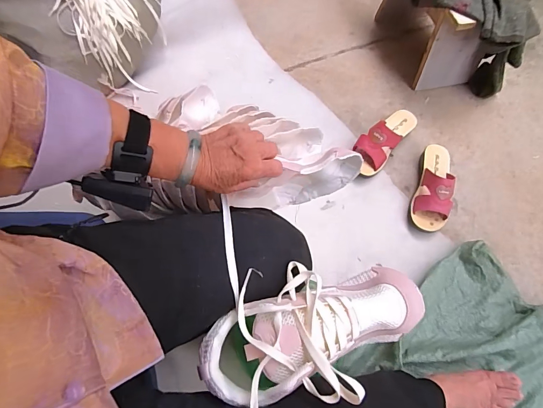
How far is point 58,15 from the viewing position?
751 millimetres

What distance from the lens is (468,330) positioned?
68.2 cm

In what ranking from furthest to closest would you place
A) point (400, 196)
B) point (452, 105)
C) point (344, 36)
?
1. point (344, 36)
2. point (452, 105)
3. point (400, 196)

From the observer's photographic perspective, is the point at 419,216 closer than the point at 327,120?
Yes

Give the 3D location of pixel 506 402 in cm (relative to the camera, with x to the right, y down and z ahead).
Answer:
(41.4, 35.0, 60.4)

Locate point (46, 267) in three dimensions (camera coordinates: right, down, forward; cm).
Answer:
(-16.6, 4.6, 25.2)

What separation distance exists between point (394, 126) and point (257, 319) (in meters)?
0.663

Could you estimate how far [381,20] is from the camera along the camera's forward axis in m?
1.048

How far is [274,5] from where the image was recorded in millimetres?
1074

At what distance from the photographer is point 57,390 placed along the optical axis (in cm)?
18.9

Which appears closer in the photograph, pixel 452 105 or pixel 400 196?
pixel 400 196

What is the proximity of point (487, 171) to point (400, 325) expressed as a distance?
668 millimetres

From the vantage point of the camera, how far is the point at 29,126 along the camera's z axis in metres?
0.268

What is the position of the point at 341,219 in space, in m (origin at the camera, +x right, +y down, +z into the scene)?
(0.164, 0.037, 0.803)

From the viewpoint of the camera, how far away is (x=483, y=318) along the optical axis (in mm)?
685

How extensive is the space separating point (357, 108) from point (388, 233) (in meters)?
0.350

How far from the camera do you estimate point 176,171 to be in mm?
365

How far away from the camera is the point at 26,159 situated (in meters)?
0.297

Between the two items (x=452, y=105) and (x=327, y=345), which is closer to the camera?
(x=327, y=345)

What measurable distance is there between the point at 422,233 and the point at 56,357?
757 mm

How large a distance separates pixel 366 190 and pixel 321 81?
0.351 meters

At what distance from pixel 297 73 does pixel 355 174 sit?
21.84 inches

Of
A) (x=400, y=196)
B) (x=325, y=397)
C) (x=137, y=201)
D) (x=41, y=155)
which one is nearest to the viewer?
(x=41, y=155)
